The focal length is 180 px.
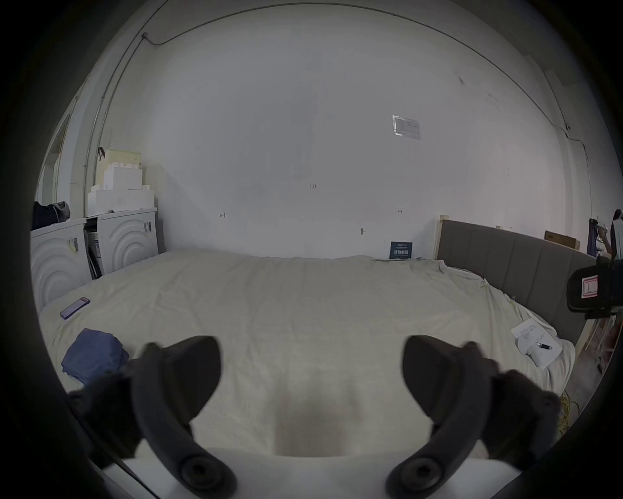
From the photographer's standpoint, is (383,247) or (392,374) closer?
(392,374)

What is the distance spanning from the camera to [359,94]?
980 millimetres

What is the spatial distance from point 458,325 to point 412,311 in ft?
0.544

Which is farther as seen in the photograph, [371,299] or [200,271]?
[200,271]

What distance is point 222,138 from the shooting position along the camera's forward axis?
1.073 meters

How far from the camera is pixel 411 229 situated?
3.925 ft

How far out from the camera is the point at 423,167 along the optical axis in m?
1.092

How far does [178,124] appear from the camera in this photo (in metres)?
1.024

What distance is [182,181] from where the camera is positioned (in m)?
1.145

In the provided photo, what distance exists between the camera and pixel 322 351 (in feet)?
1.272

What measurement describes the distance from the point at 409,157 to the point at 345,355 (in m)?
1.295

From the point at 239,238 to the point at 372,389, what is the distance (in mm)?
1199

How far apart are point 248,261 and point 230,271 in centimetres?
18.3

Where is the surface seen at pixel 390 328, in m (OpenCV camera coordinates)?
(0.221, 0.222, 0.459)

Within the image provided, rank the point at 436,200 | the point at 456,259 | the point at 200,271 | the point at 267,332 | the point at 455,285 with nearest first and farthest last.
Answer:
1. the point at 267,332
2. the point at 455,285
3. the point at 200,271
4. the point at 456,259
5. the point at 436,200

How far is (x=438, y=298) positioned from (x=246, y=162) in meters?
1.340

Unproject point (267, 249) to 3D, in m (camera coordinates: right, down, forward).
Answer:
(-0.309, -0.005, 1.248)

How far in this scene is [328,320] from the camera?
1.660ft

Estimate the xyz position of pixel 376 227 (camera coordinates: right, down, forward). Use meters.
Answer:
(0.437, -0.156, 1.201)

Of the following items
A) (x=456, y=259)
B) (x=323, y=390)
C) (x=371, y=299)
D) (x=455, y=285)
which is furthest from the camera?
(x=456, y=259)

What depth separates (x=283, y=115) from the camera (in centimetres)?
103.6

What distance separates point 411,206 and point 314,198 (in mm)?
685

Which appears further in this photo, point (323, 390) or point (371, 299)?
point (371, 299)
